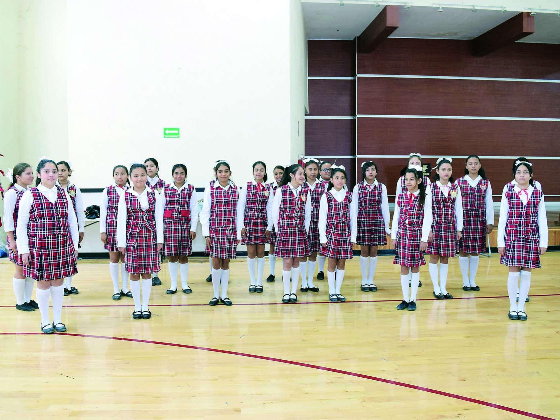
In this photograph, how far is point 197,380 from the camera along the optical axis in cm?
245

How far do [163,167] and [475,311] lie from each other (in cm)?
463

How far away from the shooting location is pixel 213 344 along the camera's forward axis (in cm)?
300

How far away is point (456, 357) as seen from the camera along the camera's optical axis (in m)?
2.79

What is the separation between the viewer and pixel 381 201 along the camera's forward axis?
4704 mm

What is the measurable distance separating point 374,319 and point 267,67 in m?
4.22

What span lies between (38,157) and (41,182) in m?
4.47

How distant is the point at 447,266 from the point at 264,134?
332cm

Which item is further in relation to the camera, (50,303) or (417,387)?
(50,303)

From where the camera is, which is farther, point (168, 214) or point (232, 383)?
point (168, 214)

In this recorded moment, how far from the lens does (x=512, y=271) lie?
3606 mm

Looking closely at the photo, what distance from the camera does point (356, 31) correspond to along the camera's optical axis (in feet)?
26.8

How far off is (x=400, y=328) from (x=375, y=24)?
5.94 m

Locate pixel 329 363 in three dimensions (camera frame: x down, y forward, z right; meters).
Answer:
(0.98, 2.68, 0.32)

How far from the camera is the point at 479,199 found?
450cm

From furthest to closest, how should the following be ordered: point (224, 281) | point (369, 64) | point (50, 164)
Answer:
1. point (369, 64)
2. point (224, 281)
3. point (50, 164)

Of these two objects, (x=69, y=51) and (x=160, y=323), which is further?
(x=69, y=51)

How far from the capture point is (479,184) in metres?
4.48

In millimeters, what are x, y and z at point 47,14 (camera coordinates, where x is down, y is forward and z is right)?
(-3217, 6876, -3838)

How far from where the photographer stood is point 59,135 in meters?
6.97

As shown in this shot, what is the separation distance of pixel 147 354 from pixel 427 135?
740cm

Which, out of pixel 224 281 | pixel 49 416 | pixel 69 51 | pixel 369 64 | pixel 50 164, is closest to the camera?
pixel 49 416

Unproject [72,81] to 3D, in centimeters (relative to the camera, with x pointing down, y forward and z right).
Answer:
(-194, 629, -313)
